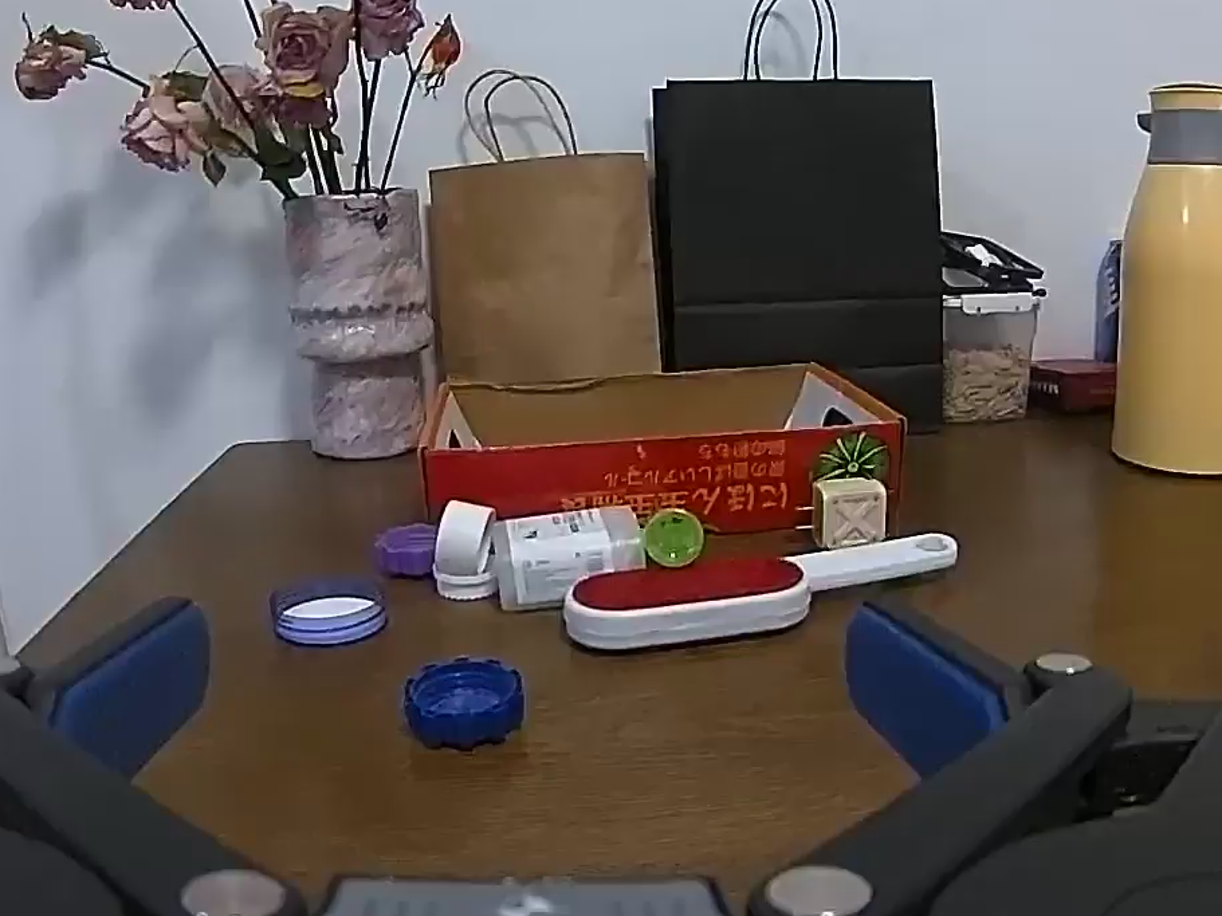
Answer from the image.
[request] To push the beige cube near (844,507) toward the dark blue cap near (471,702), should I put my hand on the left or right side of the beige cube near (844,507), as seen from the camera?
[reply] Right.
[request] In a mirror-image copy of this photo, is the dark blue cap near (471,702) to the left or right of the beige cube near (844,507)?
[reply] Right.
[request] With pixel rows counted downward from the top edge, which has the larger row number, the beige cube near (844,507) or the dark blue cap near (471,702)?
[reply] The dark blue cap.
